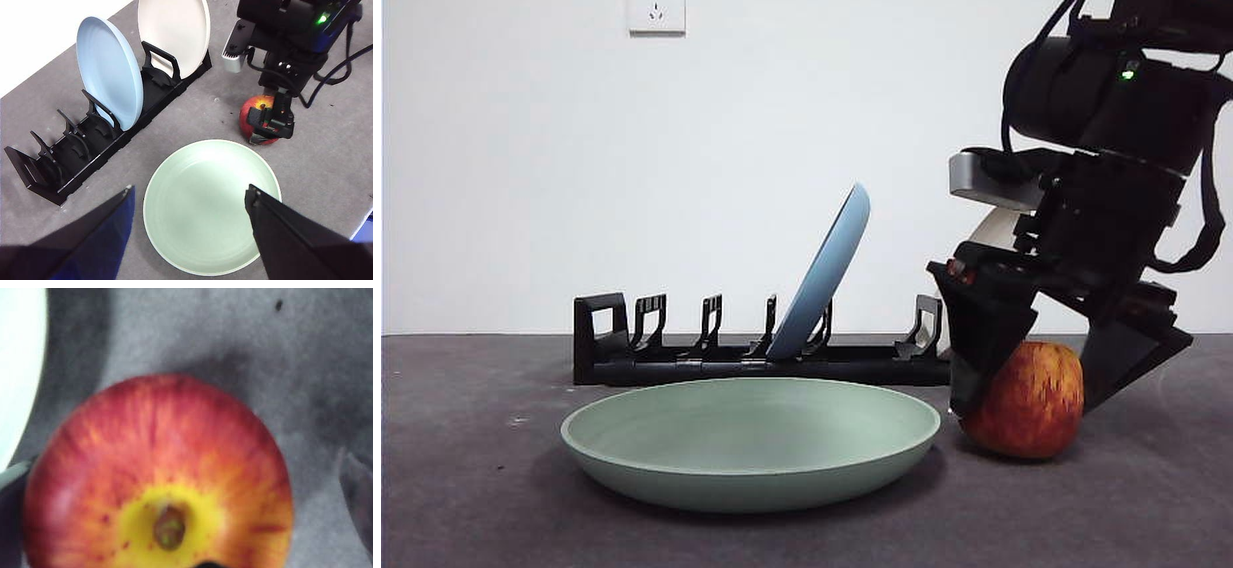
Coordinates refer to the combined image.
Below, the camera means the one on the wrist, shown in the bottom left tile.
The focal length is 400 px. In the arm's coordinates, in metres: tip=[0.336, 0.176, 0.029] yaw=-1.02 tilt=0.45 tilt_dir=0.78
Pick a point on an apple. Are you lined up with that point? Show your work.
Apple: pixel (160, 481)
Going straight down, the gripper lands at: (201, 459)
Offset right in the image ≈ -0.004 m
Offset up in the image ≈ 0.000 m
Image right, in the arm's axes = (cos(yaw), sin(yaw)) = (cos(-1.02), sin(-1.02)) = (0.523, -0.852)
Image up, in the arm's axes = (-sin(yaw), cos(yaw)) = (0.852, 0.523)
Move = offset right * image right + offset up * image up = -0.004 * (0.523, -0.852) + 0.000 * (0.852, 0.523) = (-0.002, 0.003) m
New position = tip + move = (0.336, 0.176) + (-0.002, 0.003) = (0.334, 0.179) m
Length of the move = sqrt((-0.002)^2 + 0.003^2) = 0.004 m
Lined up (within 0.02 m)? 0.004 < 0.02, so yes
